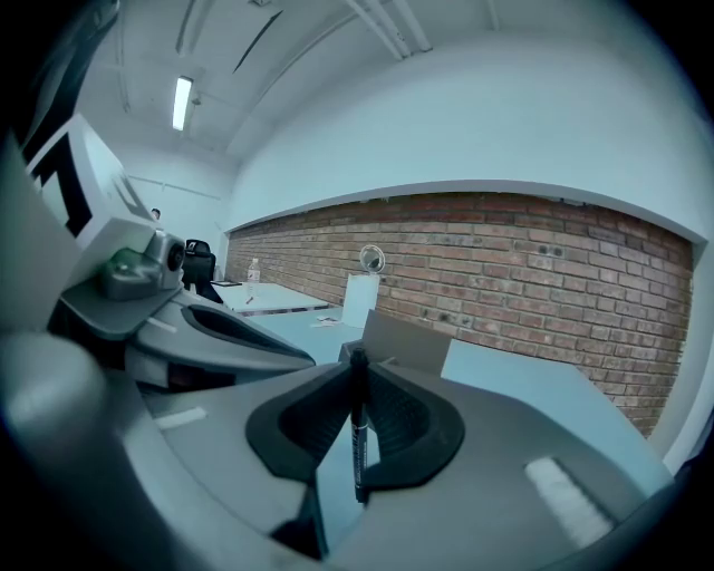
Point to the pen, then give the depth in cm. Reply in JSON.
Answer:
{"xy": [359, 429], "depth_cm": 10.1}

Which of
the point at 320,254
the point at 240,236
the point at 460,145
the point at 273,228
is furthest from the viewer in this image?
the point at 240,236

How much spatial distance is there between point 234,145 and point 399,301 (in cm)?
390.5

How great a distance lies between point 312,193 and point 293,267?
59.6 cm

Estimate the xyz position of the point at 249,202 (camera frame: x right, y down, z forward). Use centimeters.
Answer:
(-143.2, -105.2, 185.8)

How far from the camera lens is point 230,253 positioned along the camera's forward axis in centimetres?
263.0

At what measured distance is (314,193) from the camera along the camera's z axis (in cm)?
103.9

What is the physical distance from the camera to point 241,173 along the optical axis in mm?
2410

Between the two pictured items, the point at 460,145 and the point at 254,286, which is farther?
the point at 254,286

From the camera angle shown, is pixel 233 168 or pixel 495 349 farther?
pixel 233 168

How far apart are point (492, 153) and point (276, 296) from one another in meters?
1.33

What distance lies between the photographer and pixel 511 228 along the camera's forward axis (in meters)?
0.53

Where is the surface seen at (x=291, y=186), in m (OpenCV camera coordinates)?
(-0.550, -0.788, 1.222)

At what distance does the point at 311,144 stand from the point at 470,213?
1.30 m

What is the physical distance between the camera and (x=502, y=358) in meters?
0.45

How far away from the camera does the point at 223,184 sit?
2539 millimetres

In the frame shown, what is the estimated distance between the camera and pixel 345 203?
1036 millimetres

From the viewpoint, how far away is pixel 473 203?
61.3 cm
